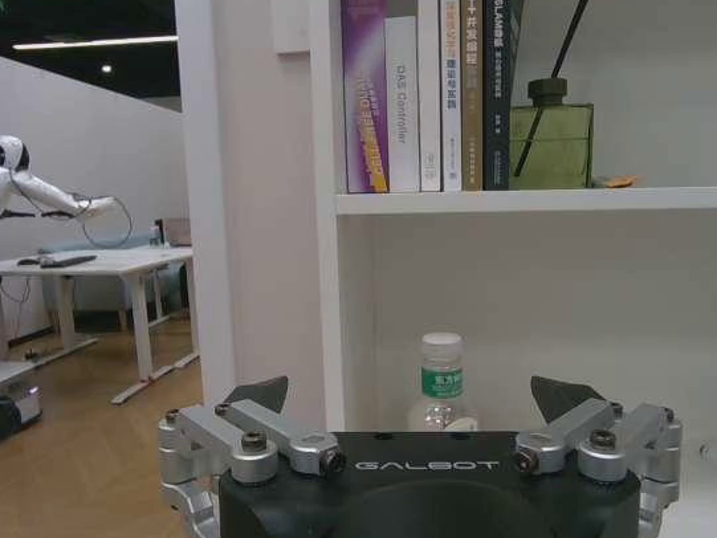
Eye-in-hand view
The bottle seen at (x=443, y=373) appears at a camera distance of four hundred ninety-seven millimetres.
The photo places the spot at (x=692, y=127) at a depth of six hundred thirty millimetres.
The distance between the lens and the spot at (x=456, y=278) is seven hundred three millimetres.
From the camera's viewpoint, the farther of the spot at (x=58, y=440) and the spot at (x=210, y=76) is the spot at (x=58, y=440).
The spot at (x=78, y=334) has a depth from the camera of four thousand two hundred two millimetres.
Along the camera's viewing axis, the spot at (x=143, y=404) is two thousand eight hundred forty-two millimetres out.
